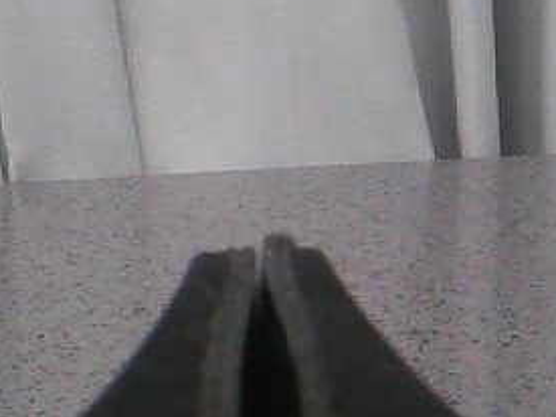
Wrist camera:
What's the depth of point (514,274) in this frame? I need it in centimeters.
46.4 cm

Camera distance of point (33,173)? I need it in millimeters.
647 mm

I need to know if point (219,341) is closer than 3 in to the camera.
no

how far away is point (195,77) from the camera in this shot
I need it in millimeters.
637 mm

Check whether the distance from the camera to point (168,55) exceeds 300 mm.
yes

